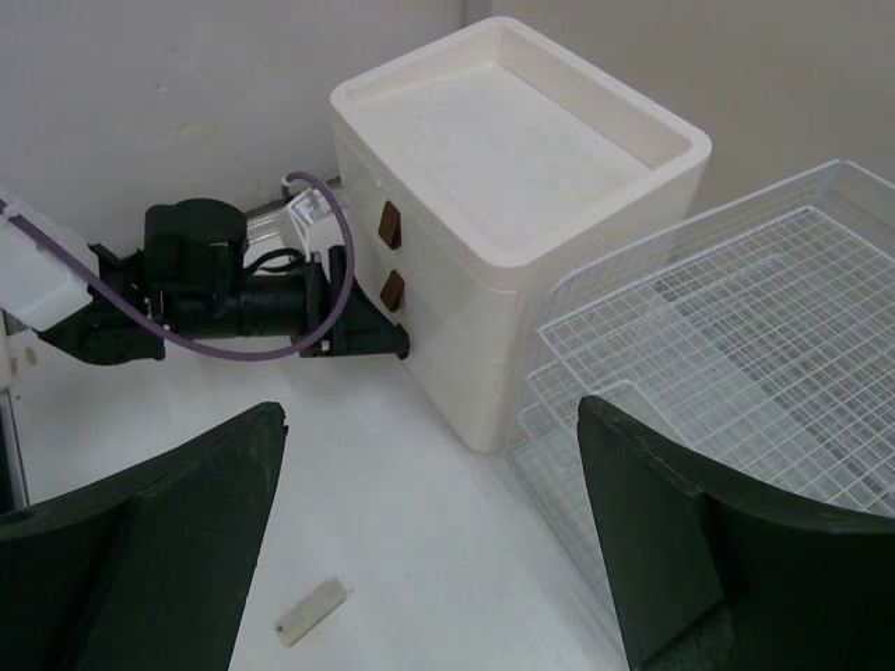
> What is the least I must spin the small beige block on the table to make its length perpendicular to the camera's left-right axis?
Approximately 47°
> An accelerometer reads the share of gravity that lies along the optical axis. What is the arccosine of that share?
Approximately 39°
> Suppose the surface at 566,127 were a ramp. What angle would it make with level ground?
Approximately 1°
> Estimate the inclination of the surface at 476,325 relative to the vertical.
Approximately 0°
